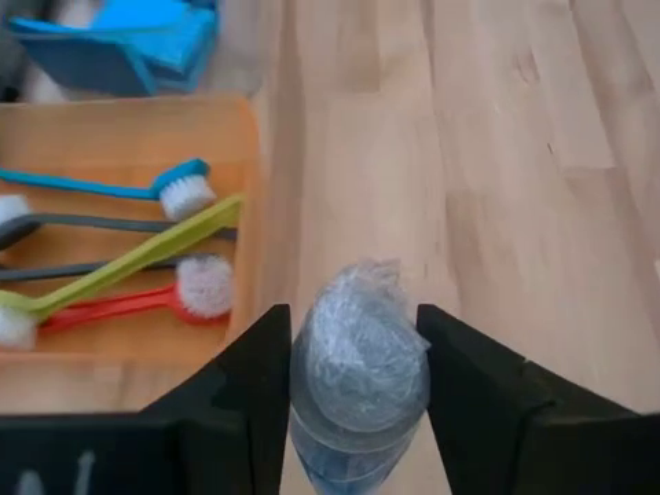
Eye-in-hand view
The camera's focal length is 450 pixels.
Input: Camera distance of the point at column 334, row 47 (centimeters)?
Output: 42.3
Input: Depth estimate for the point at column 279, row 151, please. Give it in centimeters.
Output: 37.3
Input: The point at column 428, row 257 closer than 70 centimeters to the lens? Return a boolean.
Output: True
Input: dist the point at column 348, row 311 to the point at column 402, row 50 (centimeters)?
Output: 38.8
Input: distance camera the point at column 348, row 311
Give it in centimeters.
Output: 8.9
Input: Work out how far the point at column 146, row 59 is from the camera's viewpoint. Give it in centimeters.
Output: 37.5
Input: At what distance from the camera does the point at column 202, row 120 appear (centimeters)?
Output: 32.8
